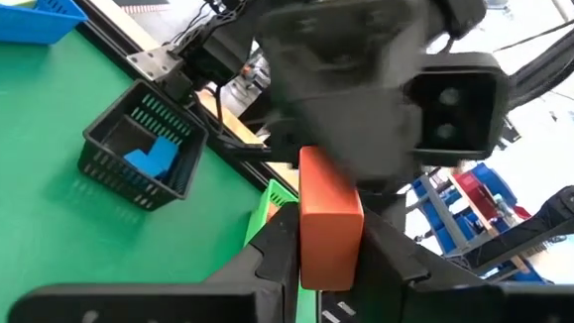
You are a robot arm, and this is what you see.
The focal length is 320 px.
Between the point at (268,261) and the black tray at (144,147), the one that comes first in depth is the point at (268,261).
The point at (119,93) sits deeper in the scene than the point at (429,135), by 30 cm.
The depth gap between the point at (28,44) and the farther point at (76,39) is 8 cm.
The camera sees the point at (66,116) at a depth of 36 cm.
